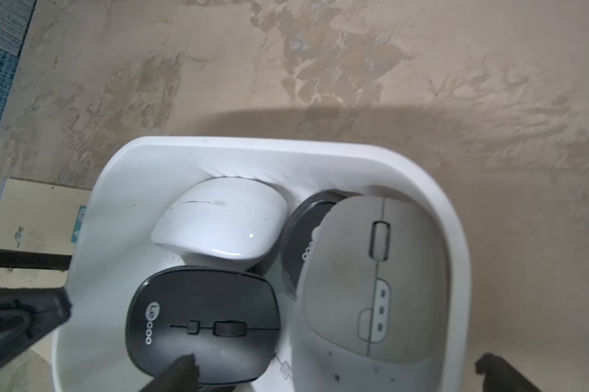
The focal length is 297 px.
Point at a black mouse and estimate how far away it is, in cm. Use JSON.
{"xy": [200, 321], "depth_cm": 15.8}
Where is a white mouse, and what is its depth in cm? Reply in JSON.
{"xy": [218, 220], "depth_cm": 18.9}
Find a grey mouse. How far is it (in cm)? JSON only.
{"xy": [370, 311], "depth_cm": 11.6}
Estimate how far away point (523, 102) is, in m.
0.168
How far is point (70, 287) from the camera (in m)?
0.187
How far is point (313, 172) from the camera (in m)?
0.165
